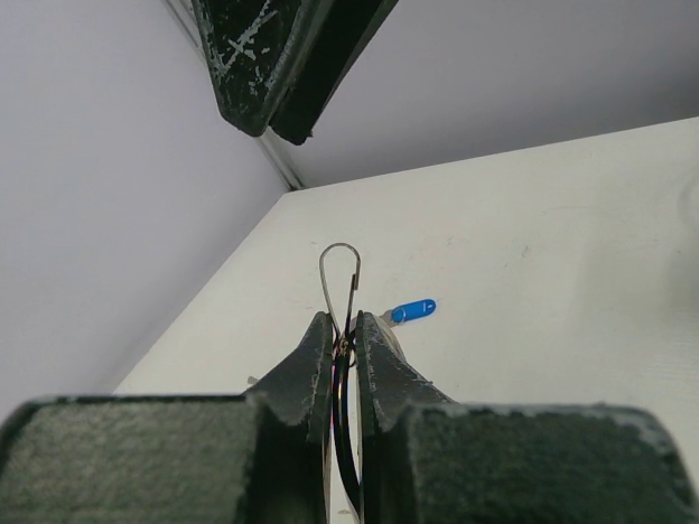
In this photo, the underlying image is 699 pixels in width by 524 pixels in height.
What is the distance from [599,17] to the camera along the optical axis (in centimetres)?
49.4

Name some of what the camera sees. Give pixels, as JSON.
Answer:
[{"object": "keyring", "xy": [341, 278]}]

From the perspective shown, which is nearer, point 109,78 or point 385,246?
point 385,246

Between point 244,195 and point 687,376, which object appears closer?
point 687,376

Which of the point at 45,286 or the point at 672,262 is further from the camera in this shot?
the point at 45,286

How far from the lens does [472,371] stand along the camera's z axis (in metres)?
0.368

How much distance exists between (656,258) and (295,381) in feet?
1.261

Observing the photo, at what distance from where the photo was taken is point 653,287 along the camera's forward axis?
34.3 cm

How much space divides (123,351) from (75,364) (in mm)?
69

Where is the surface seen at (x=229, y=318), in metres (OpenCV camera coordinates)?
(-0.174, 0.082, 0.634)

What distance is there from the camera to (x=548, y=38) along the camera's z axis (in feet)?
1.750

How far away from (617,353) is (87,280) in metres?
0.674

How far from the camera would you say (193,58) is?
0.784 meters

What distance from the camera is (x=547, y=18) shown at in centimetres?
51.8

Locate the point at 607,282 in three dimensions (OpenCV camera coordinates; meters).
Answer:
(0.218, 0.018, 0.368)

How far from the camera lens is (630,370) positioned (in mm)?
305

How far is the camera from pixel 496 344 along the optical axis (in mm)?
376

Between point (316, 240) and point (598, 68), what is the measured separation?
434 millimetres
